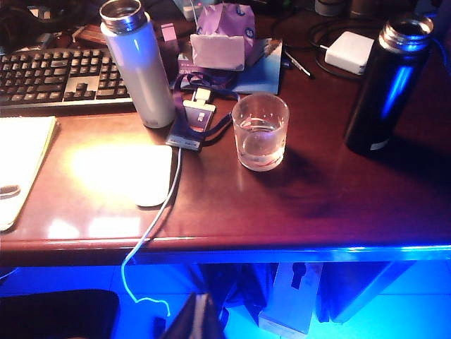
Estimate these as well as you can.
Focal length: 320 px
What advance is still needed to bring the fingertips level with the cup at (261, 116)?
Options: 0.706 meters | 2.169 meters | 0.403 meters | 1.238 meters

0.403 meters

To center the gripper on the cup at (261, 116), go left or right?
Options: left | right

right

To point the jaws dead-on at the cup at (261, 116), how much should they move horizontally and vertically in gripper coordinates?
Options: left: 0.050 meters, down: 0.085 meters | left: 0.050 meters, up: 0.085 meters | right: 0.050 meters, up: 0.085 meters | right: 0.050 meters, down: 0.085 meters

right: 0.050 meters, down: 0.085 meters

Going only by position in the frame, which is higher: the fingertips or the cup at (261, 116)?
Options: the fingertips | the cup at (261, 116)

the cup at (261, 116)

